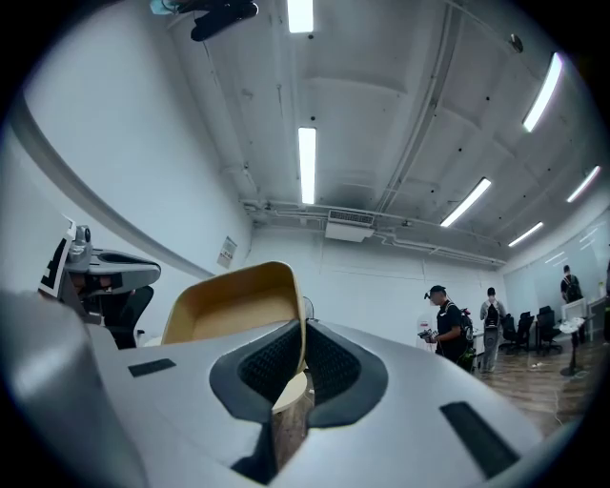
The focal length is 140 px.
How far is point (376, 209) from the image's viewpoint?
2.895m

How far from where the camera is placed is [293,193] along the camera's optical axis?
291.9 cm

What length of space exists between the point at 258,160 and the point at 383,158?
84.58 inches

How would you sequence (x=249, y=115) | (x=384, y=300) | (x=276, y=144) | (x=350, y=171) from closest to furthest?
1. (x=249, y=115)
2. (x=276, y=144)
3. (x=350, y=171)
4. (x=384, y=300)

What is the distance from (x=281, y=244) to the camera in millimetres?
3548

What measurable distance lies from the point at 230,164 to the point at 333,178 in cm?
187.6

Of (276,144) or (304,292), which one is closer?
(276,144)

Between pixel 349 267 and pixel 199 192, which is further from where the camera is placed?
pixel 349 267

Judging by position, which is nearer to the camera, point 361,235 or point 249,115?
point 249,115

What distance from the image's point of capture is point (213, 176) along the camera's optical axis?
1939 millimetres

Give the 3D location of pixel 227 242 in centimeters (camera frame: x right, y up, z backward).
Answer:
(-151.8, 4.5, -261.6)

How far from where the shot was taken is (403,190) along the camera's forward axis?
8.286 ft

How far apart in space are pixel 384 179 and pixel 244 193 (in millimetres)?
2795

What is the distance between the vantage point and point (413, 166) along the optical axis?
202.1cm

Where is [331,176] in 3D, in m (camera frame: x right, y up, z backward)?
(0.505, 1.287, -2.527)

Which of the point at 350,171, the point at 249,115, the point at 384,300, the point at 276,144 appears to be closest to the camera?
the point at 249,115

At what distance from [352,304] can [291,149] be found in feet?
10.480

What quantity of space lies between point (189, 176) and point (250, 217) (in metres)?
1.935

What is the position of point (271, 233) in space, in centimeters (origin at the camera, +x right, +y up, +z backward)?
(-87.4, 28.5, -368.6)

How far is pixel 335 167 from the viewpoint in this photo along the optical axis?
232.9 cm

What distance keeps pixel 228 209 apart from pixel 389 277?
3.803m

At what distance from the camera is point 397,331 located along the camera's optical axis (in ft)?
8.338

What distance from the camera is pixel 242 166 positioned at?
2.088 meters
